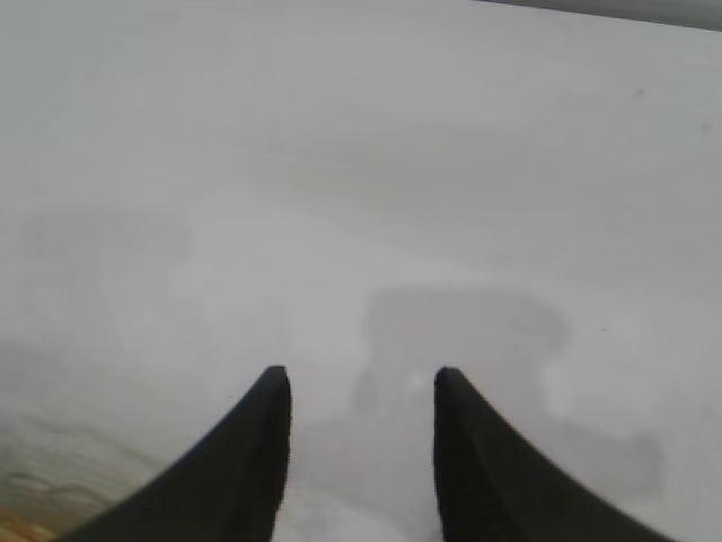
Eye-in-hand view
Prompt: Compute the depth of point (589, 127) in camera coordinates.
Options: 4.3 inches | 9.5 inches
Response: 9.5 inches

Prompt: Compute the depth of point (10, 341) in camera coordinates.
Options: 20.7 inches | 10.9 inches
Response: 10.9 inches

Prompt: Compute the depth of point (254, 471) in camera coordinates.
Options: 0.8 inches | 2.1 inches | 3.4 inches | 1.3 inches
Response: 3.4 inches

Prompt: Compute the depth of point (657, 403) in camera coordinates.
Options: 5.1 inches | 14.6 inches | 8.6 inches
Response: 8.6 inches

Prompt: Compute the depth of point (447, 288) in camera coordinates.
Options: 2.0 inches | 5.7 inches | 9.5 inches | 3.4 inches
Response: 9.5 inches

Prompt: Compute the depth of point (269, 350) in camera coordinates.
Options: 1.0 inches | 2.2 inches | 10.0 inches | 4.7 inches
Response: 10.0 inches

